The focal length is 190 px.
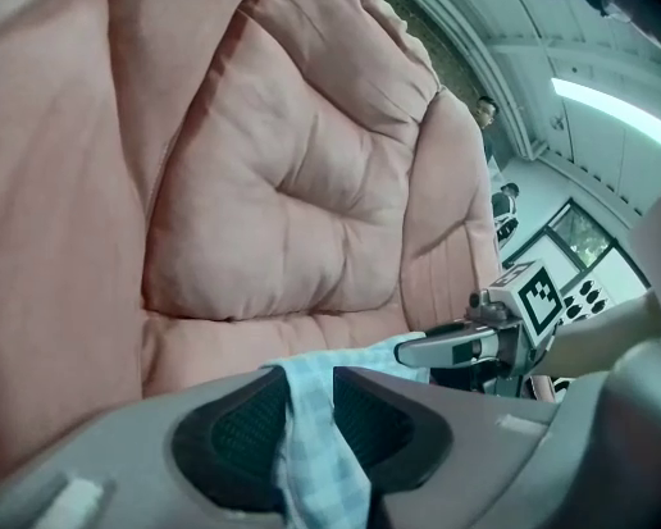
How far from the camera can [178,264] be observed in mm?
117

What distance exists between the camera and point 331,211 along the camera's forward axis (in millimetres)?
268

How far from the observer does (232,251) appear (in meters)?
0.153

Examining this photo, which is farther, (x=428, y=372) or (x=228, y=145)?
(x=428, y=372)

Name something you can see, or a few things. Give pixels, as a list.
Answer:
- cloth [315,464]

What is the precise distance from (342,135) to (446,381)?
34.4cm

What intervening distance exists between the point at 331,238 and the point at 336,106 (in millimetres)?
184

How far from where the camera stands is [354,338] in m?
0.274

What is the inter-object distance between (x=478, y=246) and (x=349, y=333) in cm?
27.0

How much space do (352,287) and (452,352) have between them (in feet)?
0.508

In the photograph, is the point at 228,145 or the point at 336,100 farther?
the point at 336,100

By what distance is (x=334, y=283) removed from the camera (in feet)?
0.873

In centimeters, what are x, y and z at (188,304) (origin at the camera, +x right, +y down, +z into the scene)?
(-11.1, 3.1, 12.7)

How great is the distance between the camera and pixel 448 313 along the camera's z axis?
0.284 metres

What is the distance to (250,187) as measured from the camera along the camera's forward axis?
6.37 inches

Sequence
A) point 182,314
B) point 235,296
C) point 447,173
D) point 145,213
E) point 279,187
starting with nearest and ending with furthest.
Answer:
point 145,213 < point 182,314 < point 235,296 < point 279,187 < point 447,173

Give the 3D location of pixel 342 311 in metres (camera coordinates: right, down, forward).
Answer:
(0.020, 0.074, 0.297)

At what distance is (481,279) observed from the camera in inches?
10.95
